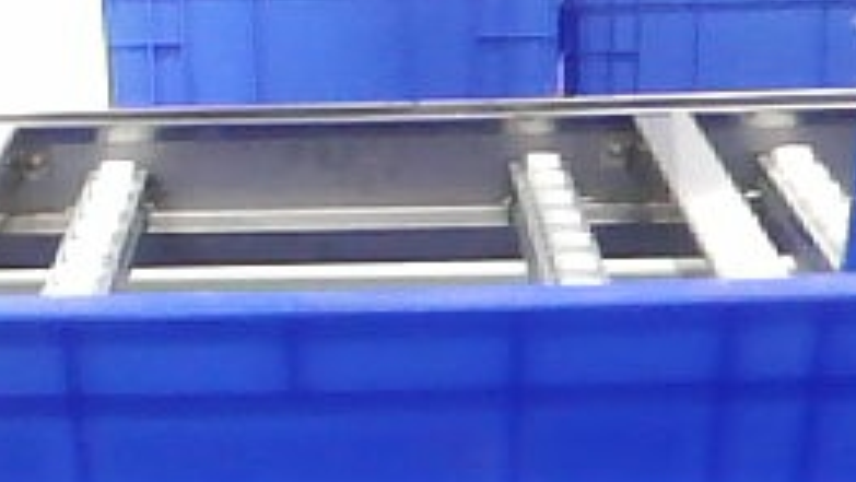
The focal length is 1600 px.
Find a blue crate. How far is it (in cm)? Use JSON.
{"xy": [293, 24], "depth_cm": 144.7}
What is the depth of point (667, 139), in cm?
106.7
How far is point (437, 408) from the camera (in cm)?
50.0
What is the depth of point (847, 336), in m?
0.487
